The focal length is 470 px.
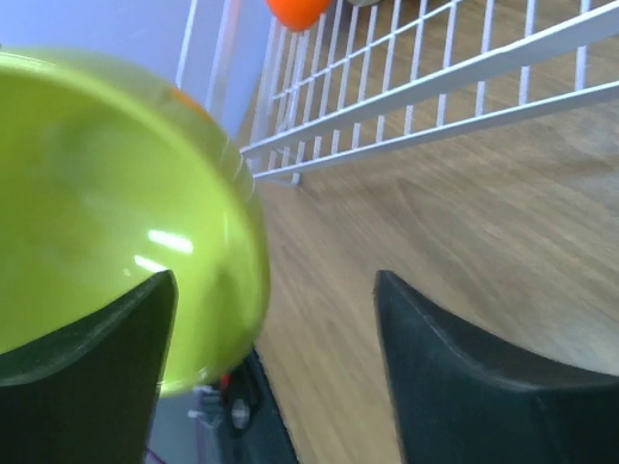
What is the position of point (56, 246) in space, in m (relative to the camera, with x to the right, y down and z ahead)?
(-0.085, 0.005, 0.153)

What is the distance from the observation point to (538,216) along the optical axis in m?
0.260

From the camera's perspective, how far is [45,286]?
0.152 m

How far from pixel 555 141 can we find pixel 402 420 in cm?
20.6

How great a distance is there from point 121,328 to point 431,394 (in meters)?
0.065

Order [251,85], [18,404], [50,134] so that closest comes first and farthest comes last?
[18,404] → [50,134] → [251,85]

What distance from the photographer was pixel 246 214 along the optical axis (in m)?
0.108

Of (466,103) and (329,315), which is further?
(329,315)

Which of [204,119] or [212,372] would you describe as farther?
[212,372]

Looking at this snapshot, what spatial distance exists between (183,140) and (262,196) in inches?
18.44

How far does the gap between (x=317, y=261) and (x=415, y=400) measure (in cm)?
33.8

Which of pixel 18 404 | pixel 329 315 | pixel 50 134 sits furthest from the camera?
pixel 329 315

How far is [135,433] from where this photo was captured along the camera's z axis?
0.109 metres

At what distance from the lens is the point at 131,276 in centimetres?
15.8

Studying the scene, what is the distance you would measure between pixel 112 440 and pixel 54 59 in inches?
3.17

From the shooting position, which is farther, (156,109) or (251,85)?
(251,85)

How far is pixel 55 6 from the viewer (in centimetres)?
54.8

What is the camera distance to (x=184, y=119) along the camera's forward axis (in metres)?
0.101

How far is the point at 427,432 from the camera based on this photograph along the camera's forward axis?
92 millimetres

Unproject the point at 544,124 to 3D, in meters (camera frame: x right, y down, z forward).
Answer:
(0.133, -0.061, 0.266)

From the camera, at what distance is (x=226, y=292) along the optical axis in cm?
13.5

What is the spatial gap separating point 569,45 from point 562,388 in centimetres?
14.3

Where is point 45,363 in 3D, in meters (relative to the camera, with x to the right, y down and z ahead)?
(-0.044, 0.022, 0.077)
